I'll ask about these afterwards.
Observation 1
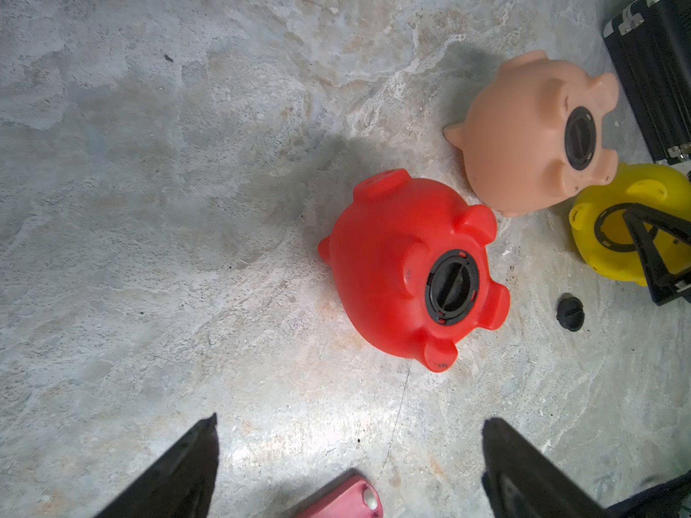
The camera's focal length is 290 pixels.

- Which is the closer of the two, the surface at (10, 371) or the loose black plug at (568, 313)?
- the surface at (10, 371)
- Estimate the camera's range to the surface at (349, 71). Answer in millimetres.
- 265 millimetres
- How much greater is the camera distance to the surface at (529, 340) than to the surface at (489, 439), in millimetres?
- 225 millimetres
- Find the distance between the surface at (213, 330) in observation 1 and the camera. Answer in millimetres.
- 211 millimetres
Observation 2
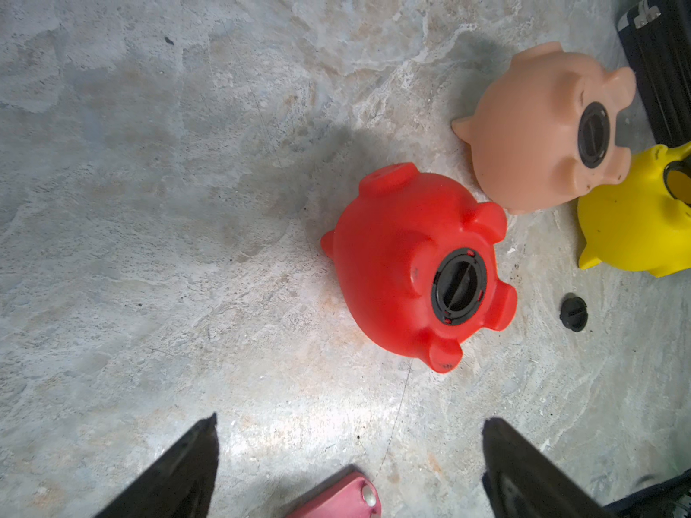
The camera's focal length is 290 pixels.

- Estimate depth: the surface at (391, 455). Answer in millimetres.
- 248 millimetres
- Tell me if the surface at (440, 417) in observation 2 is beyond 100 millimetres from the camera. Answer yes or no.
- yes
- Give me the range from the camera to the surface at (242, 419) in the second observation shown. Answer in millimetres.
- 210 millimetres
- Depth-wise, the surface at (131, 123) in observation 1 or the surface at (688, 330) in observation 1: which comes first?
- the surface at (131, 123) in observation 1
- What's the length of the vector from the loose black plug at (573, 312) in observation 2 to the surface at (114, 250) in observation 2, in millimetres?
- 440 millimetres
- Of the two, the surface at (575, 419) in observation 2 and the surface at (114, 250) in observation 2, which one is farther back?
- the surface at (575, 419) in observation 2
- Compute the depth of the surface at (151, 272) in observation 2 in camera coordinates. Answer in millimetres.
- 197 millimetres
